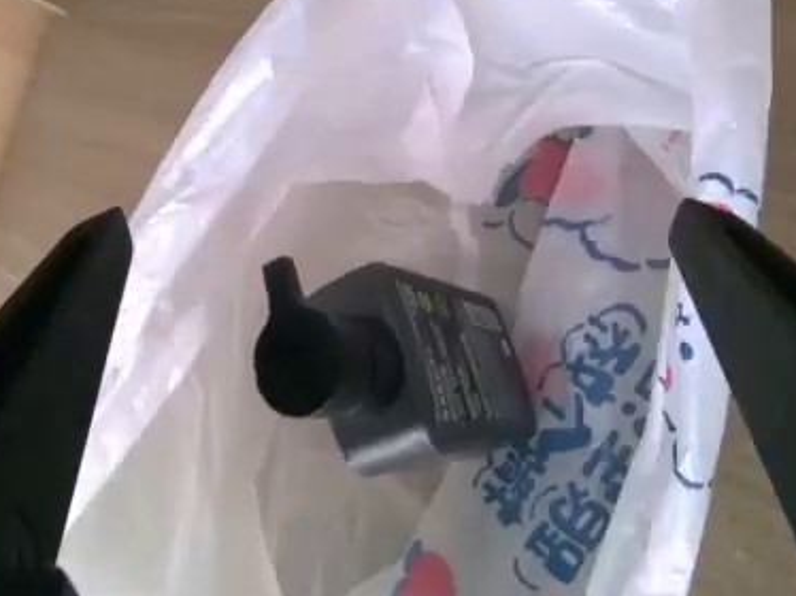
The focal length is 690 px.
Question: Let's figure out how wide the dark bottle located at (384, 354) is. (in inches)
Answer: 2.4 in

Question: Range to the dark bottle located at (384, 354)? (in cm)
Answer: 20.1 cm

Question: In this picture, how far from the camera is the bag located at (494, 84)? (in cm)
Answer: 24.0 cm

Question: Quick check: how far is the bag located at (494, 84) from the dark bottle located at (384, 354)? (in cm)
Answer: 10.6 cm

